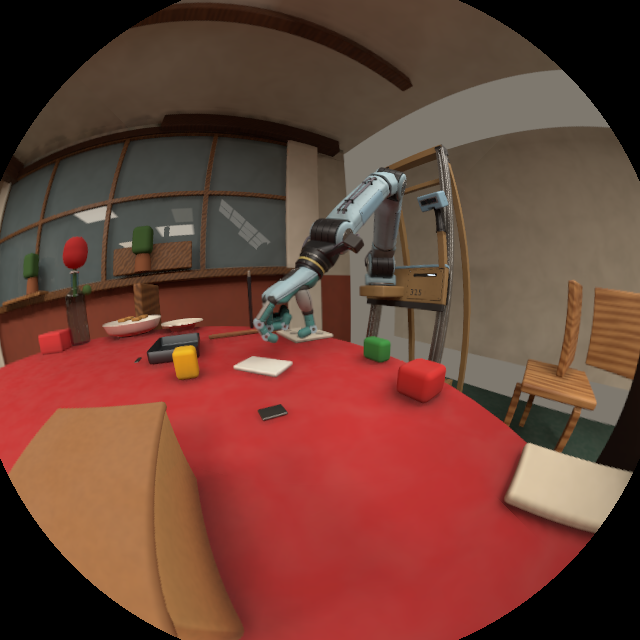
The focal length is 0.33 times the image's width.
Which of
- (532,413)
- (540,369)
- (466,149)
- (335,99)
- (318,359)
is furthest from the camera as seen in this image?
(466,149)

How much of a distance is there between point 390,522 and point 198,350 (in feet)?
1.417

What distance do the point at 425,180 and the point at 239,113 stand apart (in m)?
2.852

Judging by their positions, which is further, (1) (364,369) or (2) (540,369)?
(2) (540,369)

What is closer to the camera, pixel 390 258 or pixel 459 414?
pixel 459 414

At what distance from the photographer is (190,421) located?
182 millimetres

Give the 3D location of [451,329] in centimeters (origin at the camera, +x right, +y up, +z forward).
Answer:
(191.9, -13.9, 265.2)

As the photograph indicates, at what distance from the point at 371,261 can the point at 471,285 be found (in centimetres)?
229.7

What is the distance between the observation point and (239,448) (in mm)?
153

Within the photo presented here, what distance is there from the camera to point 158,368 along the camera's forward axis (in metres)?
0.317

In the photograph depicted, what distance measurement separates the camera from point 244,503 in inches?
3.79

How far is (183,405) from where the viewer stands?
0.211 meters

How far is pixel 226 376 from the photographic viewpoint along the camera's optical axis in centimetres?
30.9

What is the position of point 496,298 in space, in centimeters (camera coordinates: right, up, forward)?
(225.1, 27.4, 200.7)

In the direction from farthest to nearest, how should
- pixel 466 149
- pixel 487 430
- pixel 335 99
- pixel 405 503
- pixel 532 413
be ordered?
pixel 466 149
pixel 335 99
pixel 532 413
pixel 487 430
pixel 405 503

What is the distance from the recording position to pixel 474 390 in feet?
4.831

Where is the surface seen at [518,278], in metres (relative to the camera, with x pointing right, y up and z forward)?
(2.404, 0.503, 1.701)

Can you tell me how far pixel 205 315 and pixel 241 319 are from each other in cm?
39.8

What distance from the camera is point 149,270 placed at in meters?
1.423

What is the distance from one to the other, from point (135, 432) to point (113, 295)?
2.398 metres

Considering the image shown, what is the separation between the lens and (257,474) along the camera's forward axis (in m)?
0.126

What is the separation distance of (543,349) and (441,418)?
2.841m

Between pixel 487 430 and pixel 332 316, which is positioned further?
pixel 332 316
